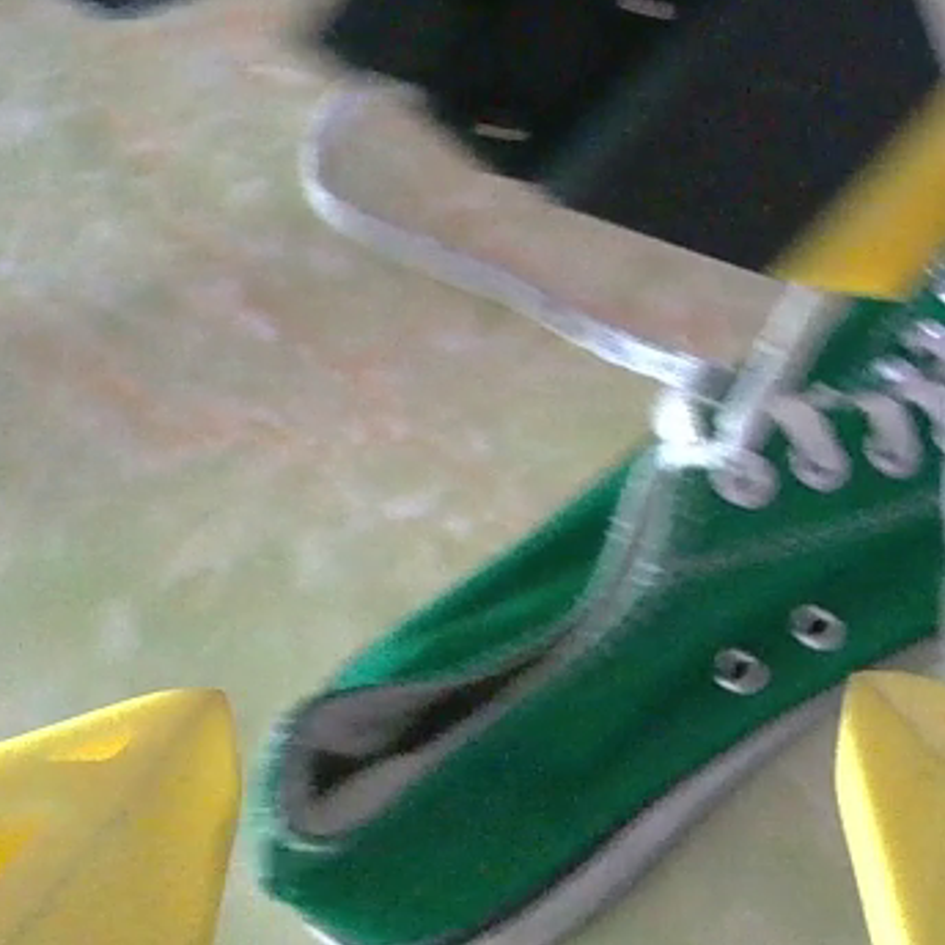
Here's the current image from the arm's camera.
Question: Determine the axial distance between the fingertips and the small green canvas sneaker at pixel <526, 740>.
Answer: 6.8 centimeters.

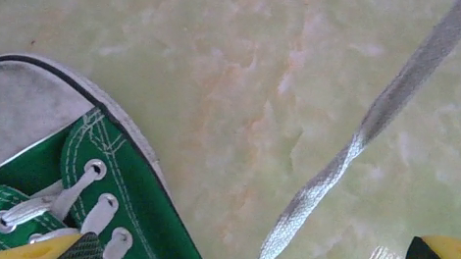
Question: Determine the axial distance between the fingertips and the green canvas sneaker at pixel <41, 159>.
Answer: 6.1 centimeters.

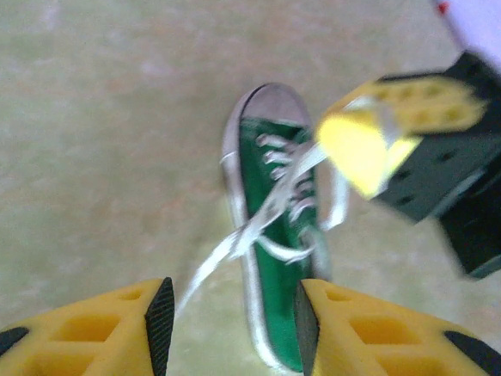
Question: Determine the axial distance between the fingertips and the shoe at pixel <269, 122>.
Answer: 22.8 centimeters.

